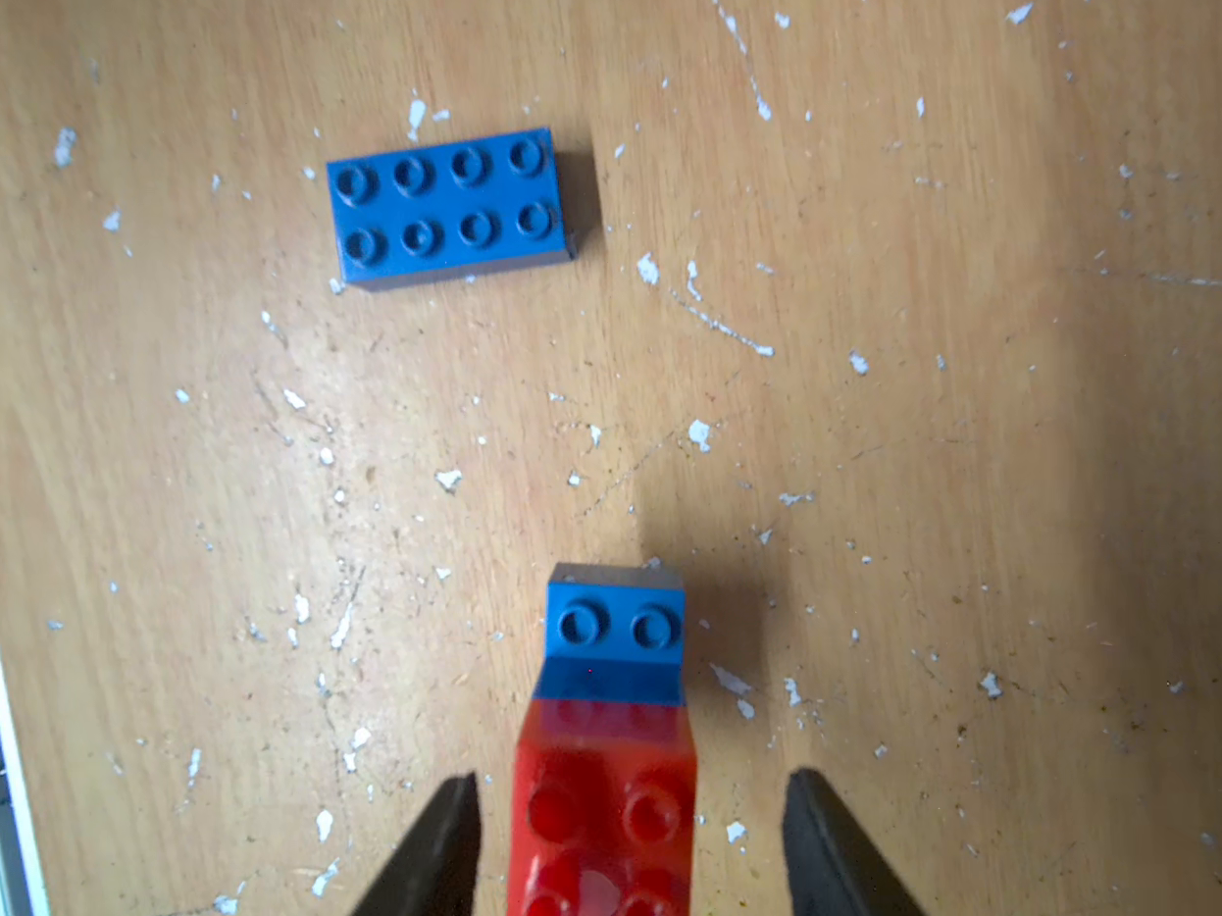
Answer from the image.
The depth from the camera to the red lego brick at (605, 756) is 11.0 cm.
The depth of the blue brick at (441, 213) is 18.1 cm.
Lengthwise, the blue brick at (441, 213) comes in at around 6.2 cm.
